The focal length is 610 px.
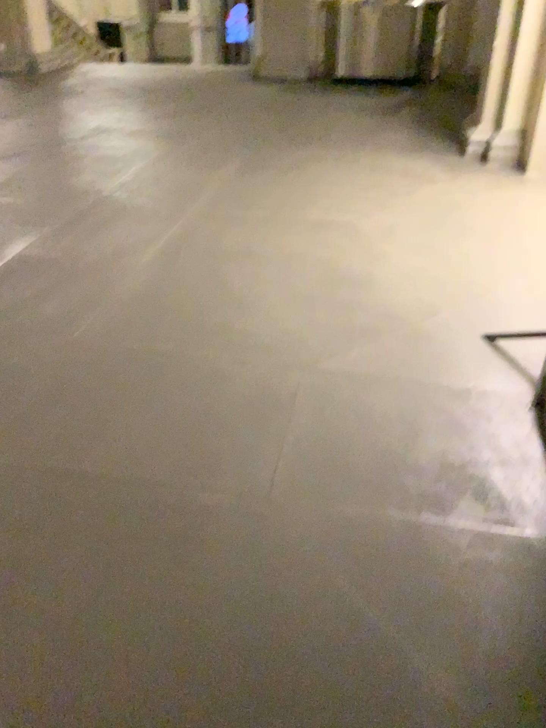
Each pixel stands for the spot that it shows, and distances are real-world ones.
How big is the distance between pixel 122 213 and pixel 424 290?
2.11 meters

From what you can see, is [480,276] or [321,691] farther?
[480,276]

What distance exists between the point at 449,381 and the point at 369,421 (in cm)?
42

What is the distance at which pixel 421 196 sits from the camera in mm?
4414

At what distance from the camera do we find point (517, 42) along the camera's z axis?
4691mm

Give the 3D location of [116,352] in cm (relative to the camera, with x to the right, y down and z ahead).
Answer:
(-65, -1, 254)

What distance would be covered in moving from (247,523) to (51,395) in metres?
0.99

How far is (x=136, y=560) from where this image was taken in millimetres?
1632

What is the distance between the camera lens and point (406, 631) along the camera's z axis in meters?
1.45

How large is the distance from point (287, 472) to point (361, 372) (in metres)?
0.64

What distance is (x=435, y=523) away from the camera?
1.75 metres

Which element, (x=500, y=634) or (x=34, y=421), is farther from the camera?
(x=34, y=421)

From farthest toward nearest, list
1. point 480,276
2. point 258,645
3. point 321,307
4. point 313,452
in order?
point 480,276
point 321,307
point 313,452
point 258,645

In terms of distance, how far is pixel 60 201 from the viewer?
4270mm

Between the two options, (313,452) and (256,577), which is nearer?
(256,577)

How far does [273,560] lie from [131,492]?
50 cm

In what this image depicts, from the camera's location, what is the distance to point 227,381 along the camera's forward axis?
235cm

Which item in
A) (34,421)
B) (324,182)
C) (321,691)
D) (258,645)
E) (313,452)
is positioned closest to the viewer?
(321,691)

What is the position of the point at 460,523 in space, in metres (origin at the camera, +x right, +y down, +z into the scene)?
(0.54, 0.48, 1.75)

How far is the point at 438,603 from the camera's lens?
1.52m

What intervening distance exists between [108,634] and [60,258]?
242 cm

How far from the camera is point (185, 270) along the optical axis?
3238 mm

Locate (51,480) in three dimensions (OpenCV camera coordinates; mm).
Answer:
(-690, 389, 1897)
